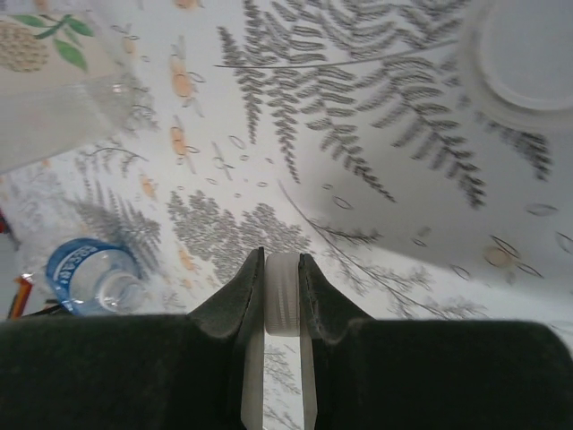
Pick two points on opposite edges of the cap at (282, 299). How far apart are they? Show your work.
True size ~ 3.1 cm
Opposite edges: (282, 253), (282, 336)
Size in pixels = 336 - 253 = 83 px
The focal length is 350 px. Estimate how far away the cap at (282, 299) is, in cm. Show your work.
Distance from the camera = focal length * true size / size in pixels = 350 * 3.1 / 83 = 13.1 cm
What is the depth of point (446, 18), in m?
0.096
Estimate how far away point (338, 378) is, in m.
0.053
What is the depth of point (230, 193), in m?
0.189
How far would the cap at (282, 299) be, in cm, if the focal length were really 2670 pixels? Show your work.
Distance from the camera = focal length * true size / size in pixels = 2670 * 3.1 / 83 = 99.7 cm
